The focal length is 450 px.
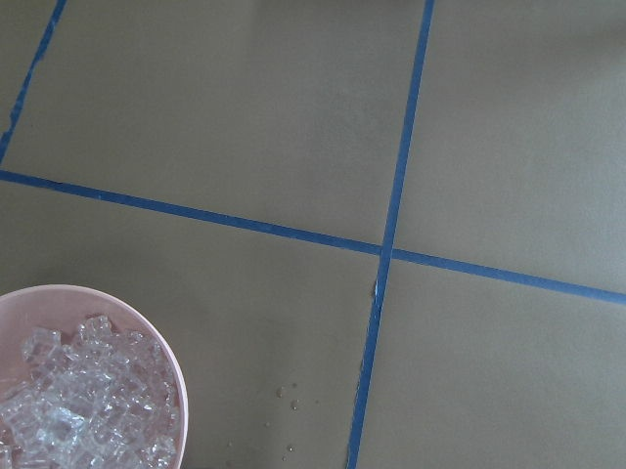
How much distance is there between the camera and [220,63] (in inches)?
19.21

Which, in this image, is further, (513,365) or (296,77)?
(296,77)

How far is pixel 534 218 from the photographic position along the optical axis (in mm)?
456

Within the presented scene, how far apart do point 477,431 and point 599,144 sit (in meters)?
0.321

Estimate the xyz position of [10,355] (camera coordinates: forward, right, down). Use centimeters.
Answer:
(38.0, -25.7, 10.3)

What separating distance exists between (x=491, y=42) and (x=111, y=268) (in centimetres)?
46.7

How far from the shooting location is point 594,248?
17.73 inches

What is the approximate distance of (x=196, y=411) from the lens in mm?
405

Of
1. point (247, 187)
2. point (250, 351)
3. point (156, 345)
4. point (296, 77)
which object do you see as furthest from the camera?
point (296, 77)

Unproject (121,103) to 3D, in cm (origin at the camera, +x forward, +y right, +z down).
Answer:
(47.4, -20.2, -13.7)

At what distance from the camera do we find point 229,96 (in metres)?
0.479

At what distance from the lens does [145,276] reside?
433mm

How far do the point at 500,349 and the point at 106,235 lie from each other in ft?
1.289

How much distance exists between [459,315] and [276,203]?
0.681 feet

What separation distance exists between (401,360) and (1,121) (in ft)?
1.541

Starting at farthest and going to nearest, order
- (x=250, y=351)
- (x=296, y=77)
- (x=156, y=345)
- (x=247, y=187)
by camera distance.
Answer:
(x=296, y=77) → (x=247, y=187) → (x=250, y=351) → (x=156, y=345)

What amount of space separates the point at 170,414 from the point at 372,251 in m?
0.231

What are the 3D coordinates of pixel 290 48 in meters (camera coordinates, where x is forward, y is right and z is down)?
(0.495, -0.025, -0.202)

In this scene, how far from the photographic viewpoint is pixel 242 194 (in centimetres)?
45.4

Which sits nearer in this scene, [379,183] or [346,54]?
[379,183]

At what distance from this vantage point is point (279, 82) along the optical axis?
1.589 feet

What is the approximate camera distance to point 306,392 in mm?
412
